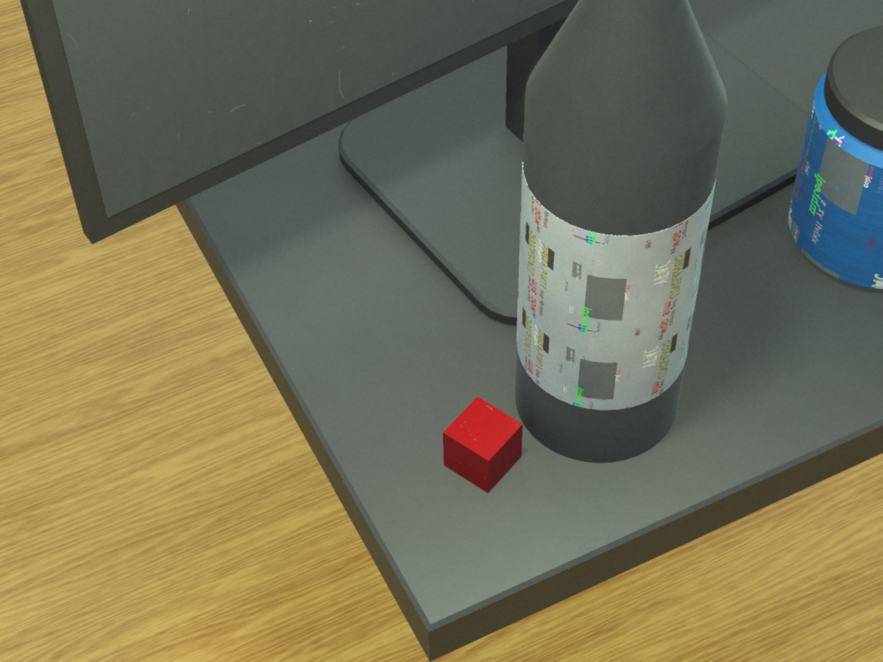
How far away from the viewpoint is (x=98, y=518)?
1.578 m

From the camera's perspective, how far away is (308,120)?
701 millimetres

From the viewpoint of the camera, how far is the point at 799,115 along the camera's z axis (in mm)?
850

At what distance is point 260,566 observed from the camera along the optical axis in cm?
154.0

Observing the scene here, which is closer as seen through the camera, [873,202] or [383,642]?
[873,202]

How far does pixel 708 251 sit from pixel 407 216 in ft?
0.501

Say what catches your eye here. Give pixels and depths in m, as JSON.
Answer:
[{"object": "monitor", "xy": [323, 67], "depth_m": 0.685}]

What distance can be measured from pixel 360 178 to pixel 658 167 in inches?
10.97

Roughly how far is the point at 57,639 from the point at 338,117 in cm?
92.5

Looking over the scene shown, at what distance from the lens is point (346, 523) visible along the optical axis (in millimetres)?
1570

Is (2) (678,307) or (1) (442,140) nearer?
(2) (678,307)

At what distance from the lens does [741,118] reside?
2.786 feet

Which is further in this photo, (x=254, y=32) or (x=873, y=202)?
(x=873, y=202)

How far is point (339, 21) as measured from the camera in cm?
67.3

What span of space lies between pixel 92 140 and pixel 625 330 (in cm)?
22.7

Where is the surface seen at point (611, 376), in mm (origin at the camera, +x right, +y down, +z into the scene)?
(72, 19, 672)

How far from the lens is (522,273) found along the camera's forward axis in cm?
66.7

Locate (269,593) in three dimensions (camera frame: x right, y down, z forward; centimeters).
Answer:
(-16.4, 25.1, 152.1)
